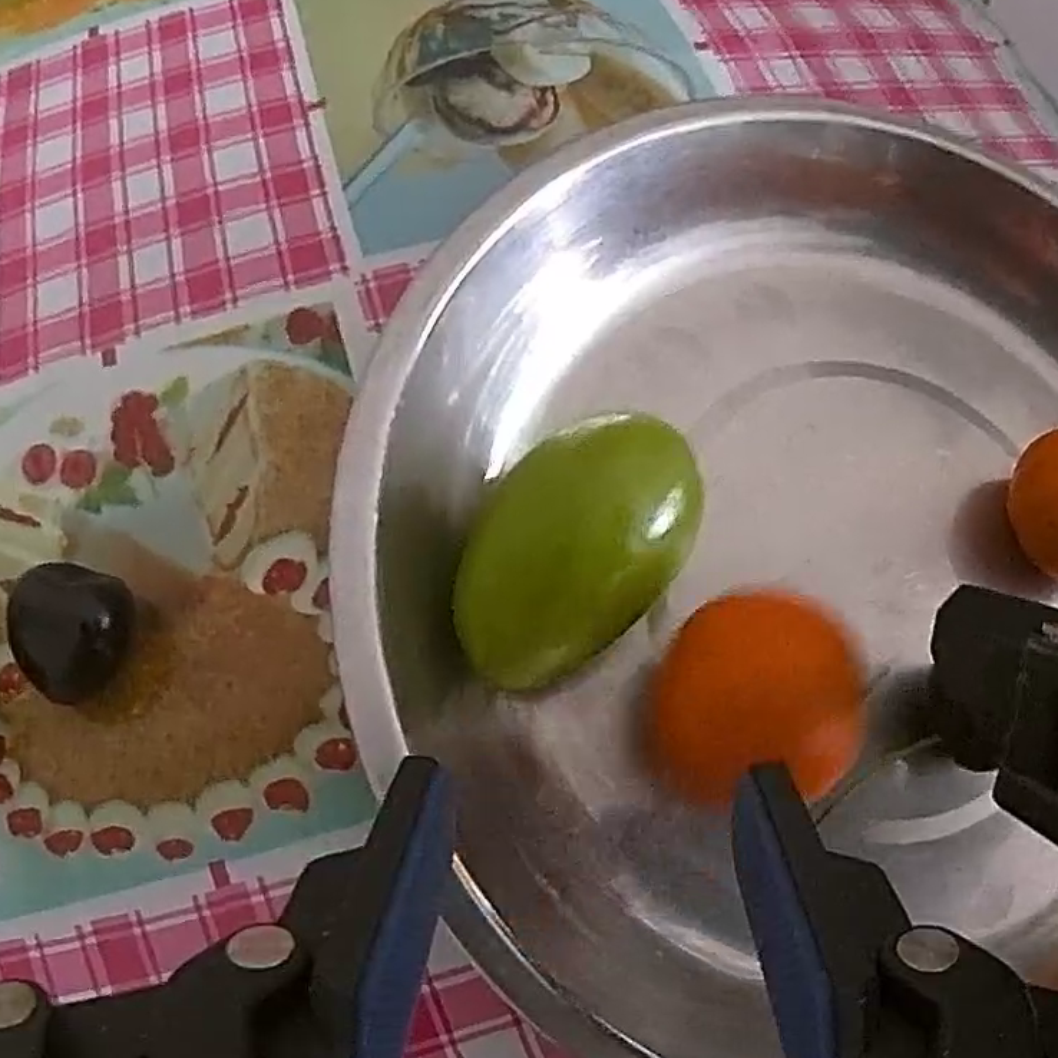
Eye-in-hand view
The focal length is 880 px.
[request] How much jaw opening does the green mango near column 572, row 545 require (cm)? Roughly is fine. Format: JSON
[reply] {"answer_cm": 4}
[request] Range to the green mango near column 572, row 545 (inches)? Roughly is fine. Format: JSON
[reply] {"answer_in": 6}
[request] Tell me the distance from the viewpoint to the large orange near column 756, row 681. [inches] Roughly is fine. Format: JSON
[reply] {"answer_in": 6}
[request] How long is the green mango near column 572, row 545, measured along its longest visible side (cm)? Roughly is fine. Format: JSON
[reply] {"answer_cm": 5}
